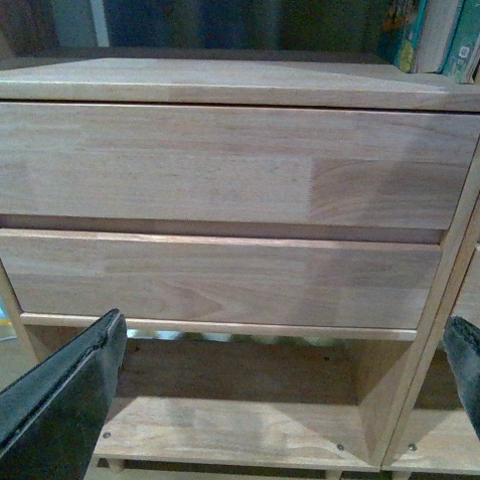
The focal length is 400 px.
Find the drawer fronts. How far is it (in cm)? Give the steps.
Pixel: (213, 163)
Edge pixels: (210, 221), (214, 106)
Size in the image = sqrt((214 - 210)^2 + (221 - 106)^2) = 115 px
Physical size: about 12.8 cm
Depth = focal length * physical size / size in the image = 400 * 12.8 / 115 = 44.5 cm
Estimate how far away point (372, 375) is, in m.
0.748
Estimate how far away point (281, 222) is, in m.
0.461
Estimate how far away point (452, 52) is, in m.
0.444
